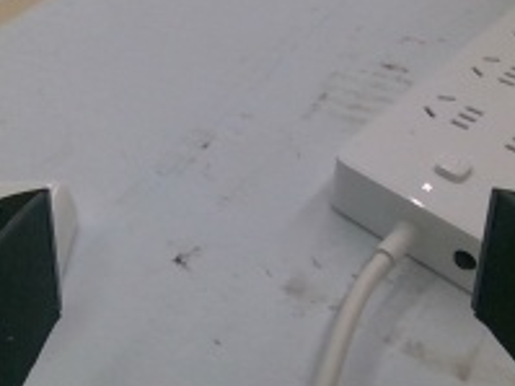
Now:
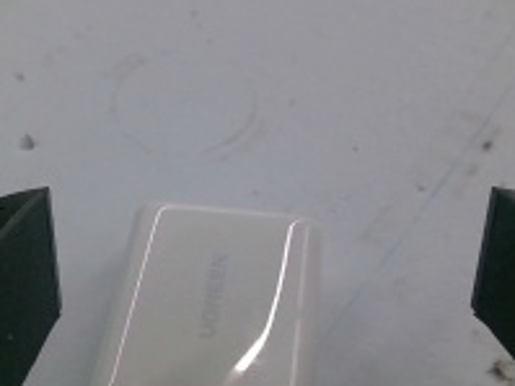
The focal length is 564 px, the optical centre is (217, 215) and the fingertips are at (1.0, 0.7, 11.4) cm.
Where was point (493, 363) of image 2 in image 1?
[176, 256]
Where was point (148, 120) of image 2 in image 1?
[2, 154]
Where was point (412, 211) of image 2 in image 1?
[150, 185]
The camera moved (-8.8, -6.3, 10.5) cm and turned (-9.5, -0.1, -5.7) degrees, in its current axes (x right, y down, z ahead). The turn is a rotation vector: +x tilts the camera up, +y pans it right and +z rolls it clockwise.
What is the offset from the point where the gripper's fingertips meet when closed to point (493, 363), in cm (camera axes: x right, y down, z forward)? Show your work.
Same point in image 1: (176, 256)
Lens distortion: small
With the camera's turn undone = (176, 256) rotated by (9.5, 0.1, 5.7) degrees = (178, 158)
Shift in x = 178 - 493 = -315 px
Pixels from centre = 178 - 217 = -39 px
Depth = (focal length * move right - pixels from centre * move ahead) / shift = (564 * (-8.8) - (-39) * 10.5) / (-315) = (-4963.2 - (-409.5)) / (-315) = -4553.7 / (-315) = 14.5 cm
Right of the camera = (x - centre x) * depth / focal length = (493 - 217) * 14.5 / 564 = 7.1 cm
Down from the camera = (y - centre y) * depth / focal length = (363 - 215) * 14.5 / 564 = 3.8 cm
Offset = (right, down, depth) - fingertips = (7.1, 3.8, 14.5) - (1.0, 0.7, 11.4) = (6.1, 3.1, 3.1) cm
If I closed now, would that point be between the fingertips? no
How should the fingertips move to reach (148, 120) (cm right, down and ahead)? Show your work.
Same point in image 1: (2, 154)
Lens distortion: small
With the camera's turn undone = (2, 154) rotated by (9.5, 0.1, 5.7) degrees = (8, 35)
Shift in x = 8 - 148 = -140 px
Pixels from centre = 8 - 217 = -209 px
Depth = (focal length * move right - pixels from centre * move ahead) / shift = (564 * (-8.8) - (-209) * 10.5) / (-140) = (-4963.2 - (-2194.5)) / (-140) = -2768.7 / (-140) = 19.8 cm
Right of the camera = (x - centre x) * depth / focal length = (148 - 217) * 19.8 / 564 = -2.4 cm
Down from the camera = (y - centre y) * depth / focal length = (120 - 215) * 19.8 / 564 = -3.3 cm
Offset = (right, down, depth) - fingertips = (-2.4, -3.3, 19.8) - (1.0, 0.7, 11.4) = (-3.4, -4.0, 8.4) cm
If I closed now, would that point be between the fingertips? no
